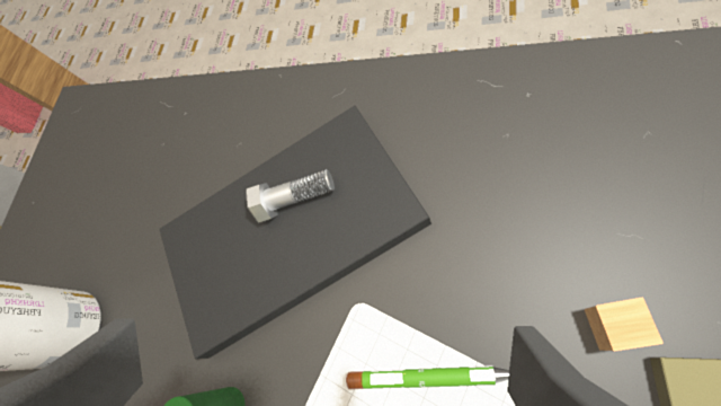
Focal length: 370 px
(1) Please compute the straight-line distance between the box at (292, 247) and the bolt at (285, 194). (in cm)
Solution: 4.8 centimeters
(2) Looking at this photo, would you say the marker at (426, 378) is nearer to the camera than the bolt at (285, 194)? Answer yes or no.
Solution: yes
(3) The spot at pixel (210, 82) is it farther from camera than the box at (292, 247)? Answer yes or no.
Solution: yes
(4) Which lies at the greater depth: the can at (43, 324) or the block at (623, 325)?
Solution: the can
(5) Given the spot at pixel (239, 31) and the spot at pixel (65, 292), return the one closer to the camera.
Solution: the spot at pixel (65, 292)
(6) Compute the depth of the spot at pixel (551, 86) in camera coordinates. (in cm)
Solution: 33.8 centimeters
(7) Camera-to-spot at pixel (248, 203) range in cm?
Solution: 31.9 centimeters
